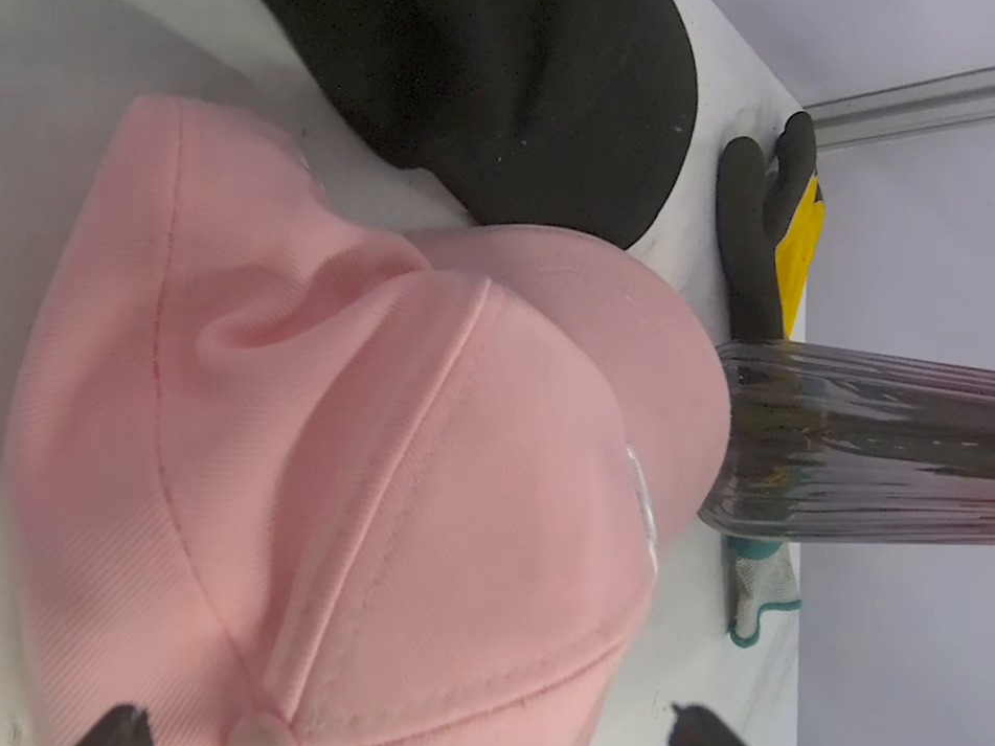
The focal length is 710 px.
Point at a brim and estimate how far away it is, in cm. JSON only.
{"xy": [618, 311], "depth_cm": 24.8}
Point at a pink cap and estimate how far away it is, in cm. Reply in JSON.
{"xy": [340, 428], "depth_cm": 12.4}
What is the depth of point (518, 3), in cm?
15.7
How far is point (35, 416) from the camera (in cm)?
11.6
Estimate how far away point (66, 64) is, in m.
0.145
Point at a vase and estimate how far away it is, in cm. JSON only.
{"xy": [877, 450], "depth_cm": 32.9}
